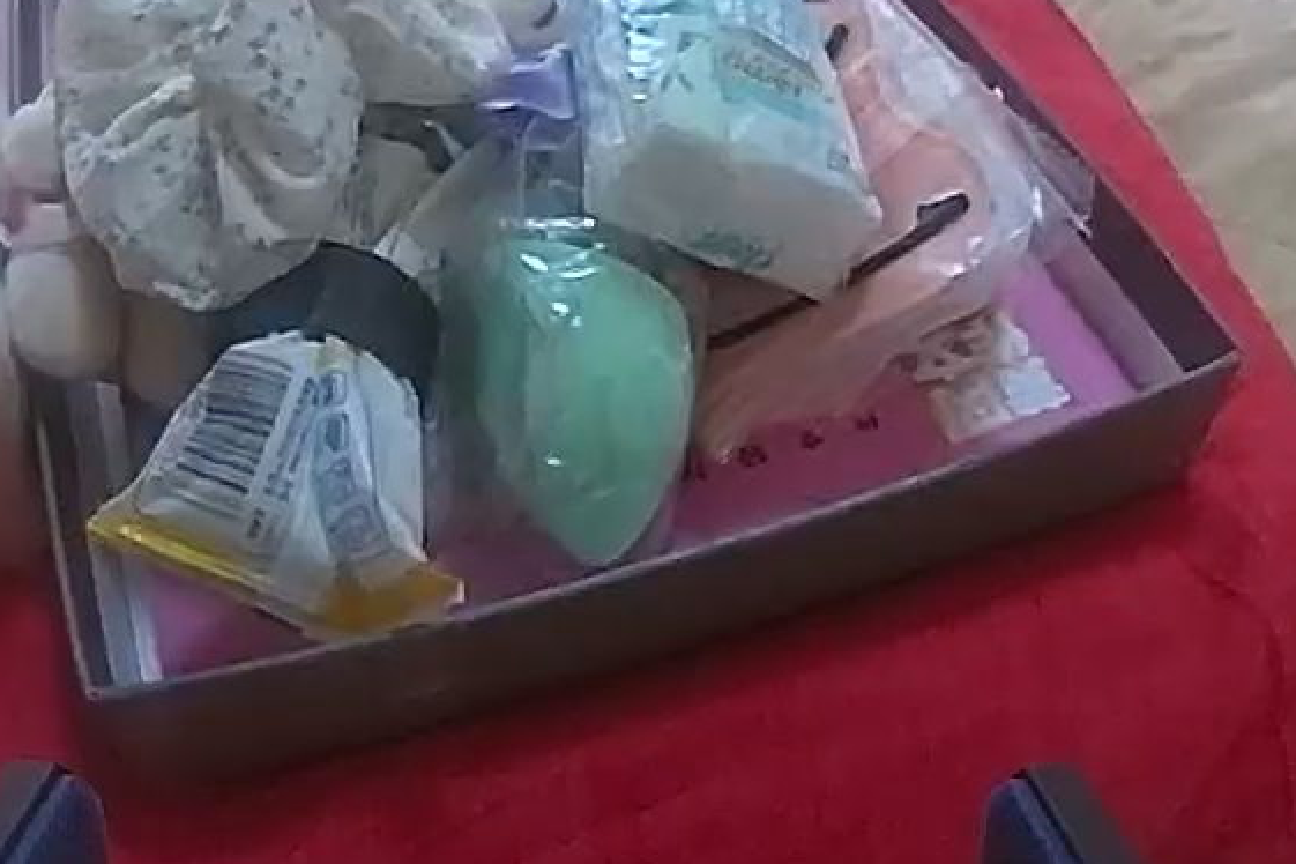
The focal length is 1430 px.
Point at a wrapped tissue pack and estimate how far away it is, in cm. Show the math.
Pixel: (738, 118)
Endpoints: (569, 50), (863, 160)
Span in the image = sqrt((863 - 569)^2 + (160 - 50)^2) = 314 px
Actual span ≈ 5.7 cm
Depth = focal length * actual span / span in the image = 1430 * 5.7 / 314 = 26.0 cm
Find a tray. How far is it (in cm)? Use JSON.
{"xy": [1165, 338], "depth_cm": 28.2}
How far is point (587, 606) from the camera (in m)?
0.24
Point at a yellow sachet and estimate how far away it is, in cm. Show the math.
Pixel: (276, 488)
Endpoints: (252, 610), (364, 352)
Span in the image = sqrt((364 - 252)^2 + (610 - 352)^2) = 281 px
Actual span ≈ 4.7 cm
Depth = focal length * actual span / span in the image = 1430 * 4.7 / 281 = 23.9 cm
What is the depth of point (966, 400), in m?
0.29
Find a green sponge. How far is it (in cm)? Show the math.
Pixel: (576, 384)
Endpoints: (463, 393), (691, 393)
Span in the image = 691 - 463 = 228 px
Actual span ≈ 4.0 cm
Depth = focal length * actual span / span in the image = 1430 * 4.0 / 228 = 25.1 cm
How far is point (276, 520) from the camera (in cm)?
22.7
